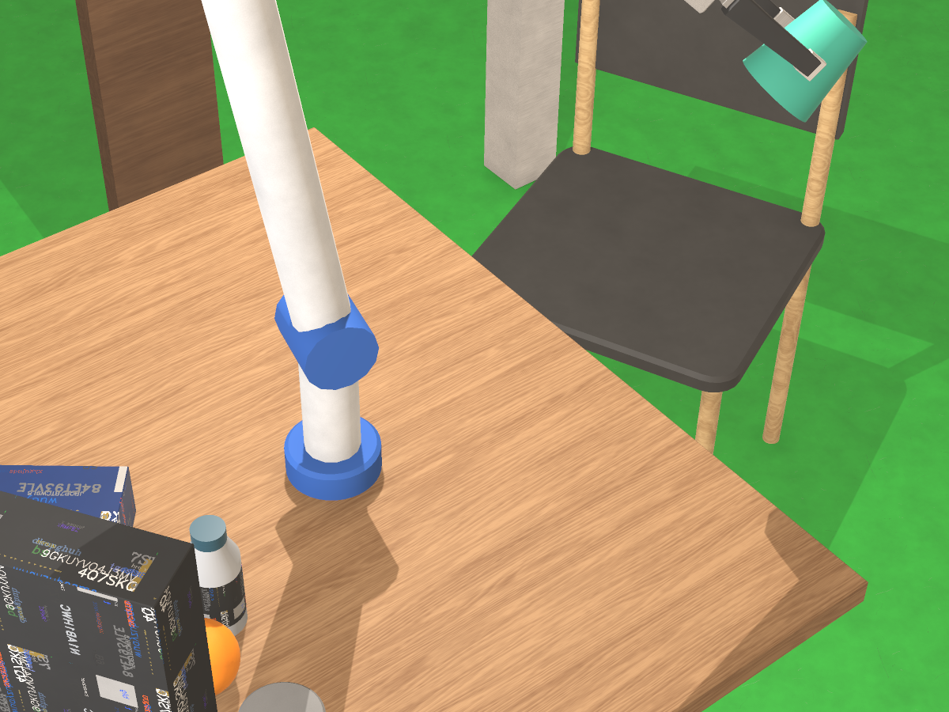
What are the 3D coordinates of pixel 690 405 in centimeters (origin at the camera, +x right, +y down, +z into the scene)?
(37.1, 8.5, 297.1)

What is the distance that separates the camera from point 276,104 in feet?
4.345

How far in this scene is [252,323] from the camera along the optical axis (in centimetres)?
180.3

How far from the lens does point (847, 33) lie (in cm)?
153.7

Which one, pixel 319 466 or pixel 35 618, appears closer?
pixel 35 618

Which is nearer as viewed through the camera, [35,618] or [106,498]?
[35,618]

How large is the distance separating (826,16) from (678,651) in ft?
1.885

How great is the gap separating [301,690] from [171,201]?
79.0 centimetres

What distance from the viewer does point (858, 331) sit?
3.120 meters

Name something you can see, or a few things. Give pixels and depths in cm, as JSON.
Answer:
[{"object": "bottle", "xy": [219, 573], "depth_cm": 144.1}]

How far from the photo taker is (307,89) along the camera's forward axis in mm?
3675

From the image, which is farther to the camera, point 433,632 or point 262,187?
point 433,632

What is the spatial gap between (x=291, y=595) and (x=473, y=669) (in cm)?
18.0

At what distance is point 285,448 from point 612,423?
0.322 metres

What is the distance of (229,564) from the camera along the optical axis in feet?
4.742

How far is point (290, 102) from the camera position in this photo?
1334mm

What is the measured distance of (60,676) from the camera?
1240 millimetres

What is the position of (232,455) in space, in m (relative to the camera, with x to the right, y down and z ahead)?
(-0.231, 0.095, 1.661)
